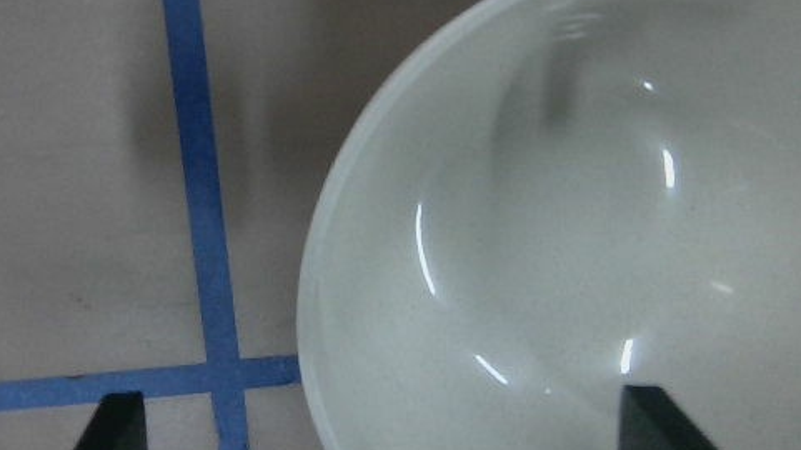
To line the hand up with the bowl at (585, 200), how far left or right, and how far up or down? 6.5 cm to the right and 2.9 cm up
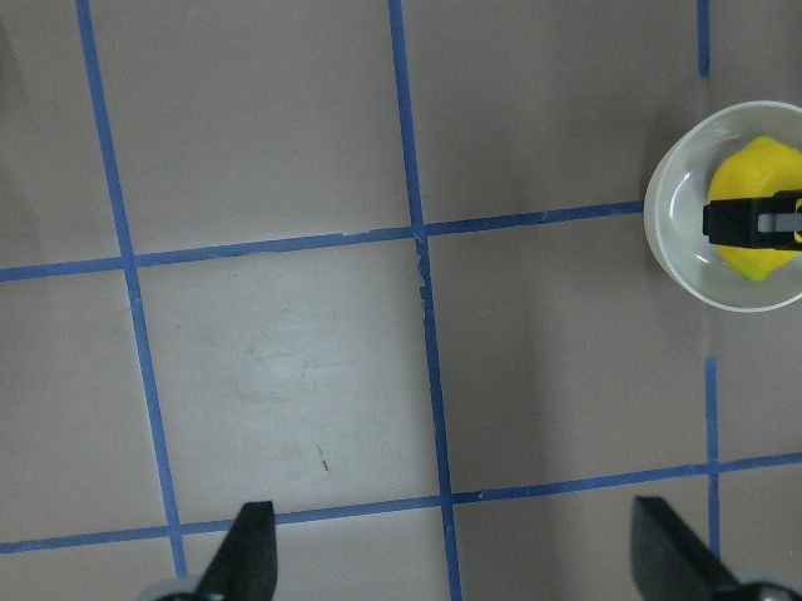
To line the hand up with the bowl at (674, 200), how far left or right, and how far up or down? 20.6 cm to the right and 10.4 cm up
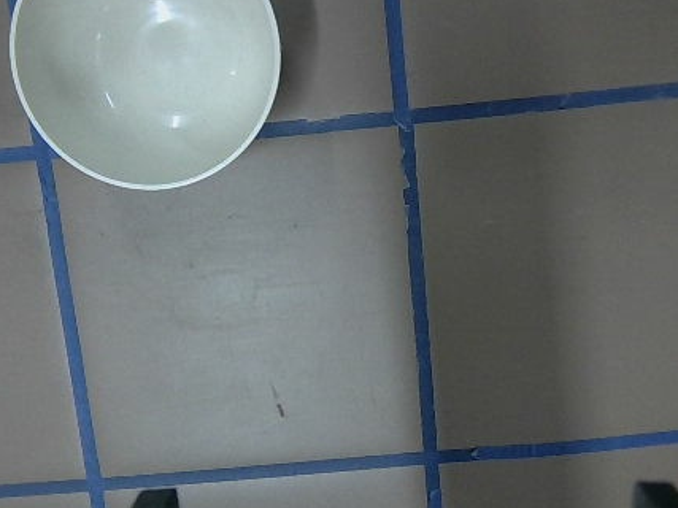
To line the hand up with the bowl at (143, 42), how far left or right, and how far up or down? 14.4 cm to the left and 14.6 cm up
